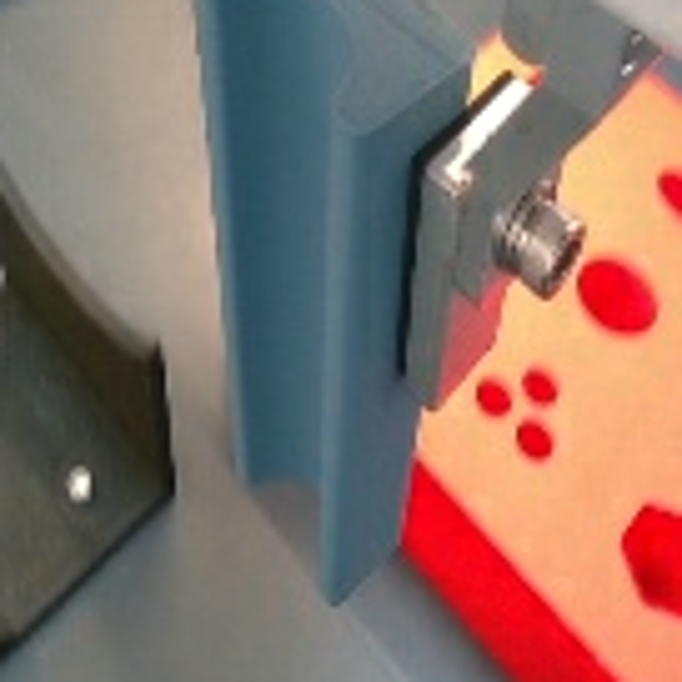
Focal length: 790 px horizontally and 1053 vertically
The camera depth at the spot at (649, 574) is 12 inches.
In terms of distance to the camera, between the spot at (238, 248) and the spot at (443, 428) the larger belongs to the spot at (443, 428).
The estimated depth of the spot at (313, 664) from the camera is 12 inches.
Of the spot at (248, 433) and the spot at (127, 67), the one farther from the camera is the spot at (127, 67).
The Euclidean distance from the spot at (649, 574) to the spot at (238, 248) measures 9 inches.
Between the spot at (97, 67) and the spot at (443, 428), the distance is 11 inches.
The distance separating the spot at (313, 664) and the spot at (248, 433) is roughly 6 inches.
